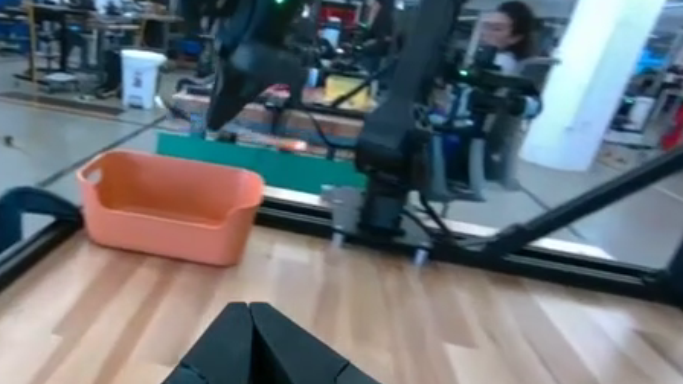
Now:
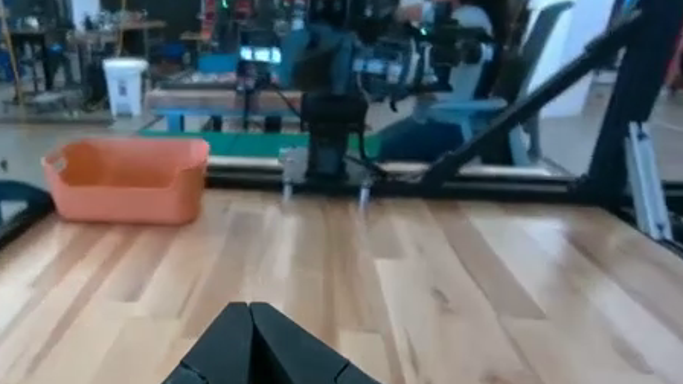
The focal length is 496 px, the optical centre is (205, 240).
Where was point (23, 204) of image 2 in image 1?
[48, 219]
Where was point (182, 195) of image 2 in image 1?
[230, 236]
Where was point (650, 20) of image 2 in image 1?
out of view
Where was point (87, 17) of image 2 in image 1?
[110, 2]
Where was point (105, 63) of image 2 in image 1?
[124, 51]
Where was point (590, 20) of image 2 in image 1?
[613, 81]
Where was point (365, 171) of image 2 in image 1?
[423, 230]
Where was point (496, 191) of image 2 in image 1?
[561, 271]
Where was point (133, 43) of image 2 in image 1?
[153, 35]
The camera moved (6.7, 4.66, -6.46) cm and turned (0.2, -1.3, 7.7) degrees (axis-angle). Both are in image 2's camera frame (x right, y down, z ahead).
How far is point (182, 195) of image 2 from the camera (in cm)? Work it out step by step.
Match in image 1: (230, 236)
Lens distortion: small
With the camera's turn undone = (230, 236) rotated by (-0.2, 1.3, -7.7) degrees = (241, 234)
Shift in x = 241 - 182 = 59 px
Pixels from centre = 241 - 205 = 36 px
Depth = (focal length × move right - pixels from centre × move ahead) / shift = (496 × 6.7 - 36 × (-6.46)) / 59 = (3323.2 - (-232.56)) / 59 = 3555.76 / 59 = 60.3 cm
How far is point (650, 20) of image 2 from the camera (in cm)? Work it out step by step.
Match in image 1: out of view, so can't triangulate
Depth by eye ≈ 56.5 cm
